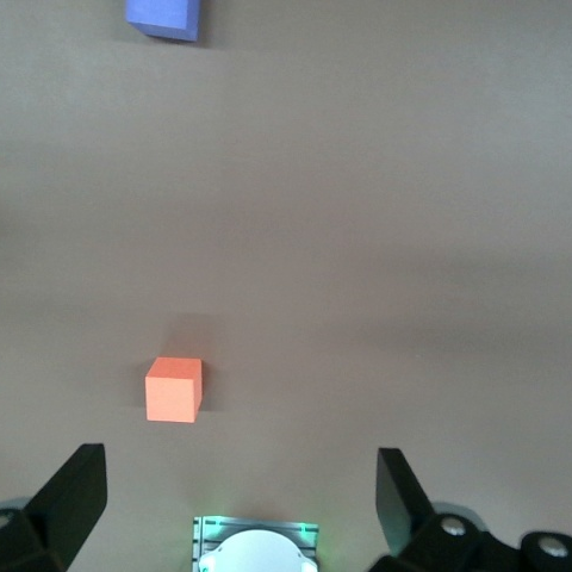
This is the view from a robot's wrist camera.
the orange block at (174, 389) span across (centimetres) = 7
